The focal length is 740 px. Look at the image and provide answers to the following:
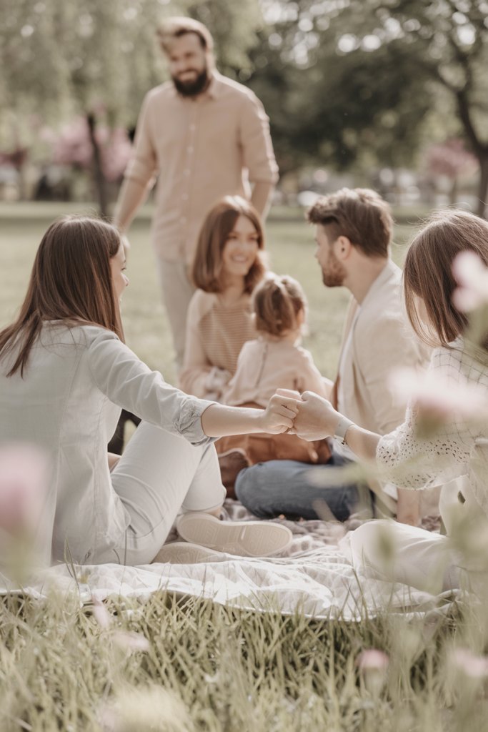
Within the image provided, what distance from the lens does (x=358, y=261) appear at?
10.5 feet

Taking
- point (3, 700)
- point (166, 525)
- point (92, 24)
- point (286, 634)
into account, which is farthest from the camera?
point (92, 24)

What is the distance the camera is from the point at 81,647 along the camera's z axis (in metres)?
1.67

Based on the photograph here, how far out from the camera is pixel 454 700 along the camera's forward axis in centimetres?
156

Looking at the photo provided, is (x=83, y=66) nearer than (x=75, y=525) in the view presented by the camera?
No

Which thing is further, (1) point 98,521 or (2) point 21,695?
(1) point 98,521

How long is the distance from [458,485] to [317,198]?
5.30 feet

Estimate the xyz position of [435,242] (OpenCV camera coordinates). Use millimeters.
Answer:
(519, -334, 1994)

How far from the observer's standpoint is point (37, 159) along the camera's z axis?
31.8m

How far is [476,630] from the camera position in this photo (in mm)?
1560

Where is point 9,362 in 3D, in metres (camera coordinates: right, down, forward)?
(-0.68, -0.01, 2.14)

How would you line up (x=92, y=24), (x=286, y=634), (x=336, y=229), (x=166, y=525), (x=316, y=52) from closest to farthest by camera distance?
(x=286, y=634) < (x=166, y=525) < (x=336, y=229) < (x=92, y=24) < (x=316, y=52)

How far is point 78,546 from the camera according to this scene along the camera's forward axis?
2236 mm

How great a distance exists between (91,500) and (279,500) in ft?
3.42

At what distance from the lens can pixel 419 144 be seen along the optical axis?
25.2 m

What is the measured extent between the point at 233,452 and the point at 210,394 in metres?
0.52

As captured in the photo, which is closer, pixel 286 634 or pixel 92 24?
pixel 286 634

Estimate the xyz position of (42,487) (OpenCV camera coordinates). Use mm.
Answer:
(-562, 338, 2055)

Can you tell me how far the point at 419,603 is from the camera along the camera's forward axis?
1.95 metres

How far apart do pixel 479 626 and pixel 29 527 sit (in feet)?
3.32

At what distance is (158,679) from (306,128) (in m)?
23.7

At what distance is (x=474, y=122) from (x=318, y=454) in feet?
61.6

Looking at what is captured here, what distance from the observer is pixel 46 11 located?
13.4m
